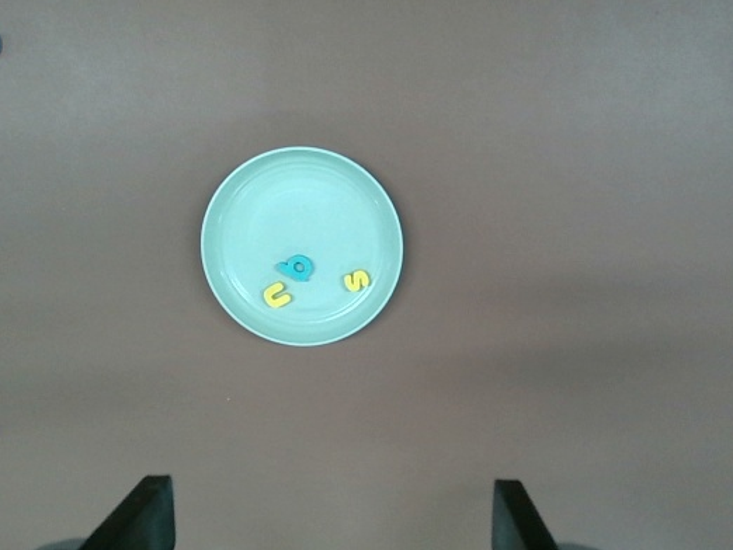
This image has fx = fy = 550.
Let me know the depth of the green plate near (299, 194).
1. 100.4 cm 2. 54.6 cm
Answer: 2.
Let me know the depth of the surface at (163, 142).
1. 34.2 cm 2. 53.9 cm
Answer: 2.
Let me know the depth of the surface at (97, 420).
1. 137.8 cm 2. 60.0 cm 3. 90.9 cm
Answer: 2.
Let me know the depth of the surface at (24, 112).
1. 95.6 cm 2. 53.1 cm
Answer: 2.
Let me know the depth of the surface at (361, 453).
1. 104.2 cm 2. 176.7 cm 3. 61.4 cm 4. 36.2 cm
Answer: 3.
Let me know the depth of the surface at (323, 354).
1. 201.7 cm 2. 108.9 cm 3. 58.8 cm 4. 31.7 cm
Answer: 3.
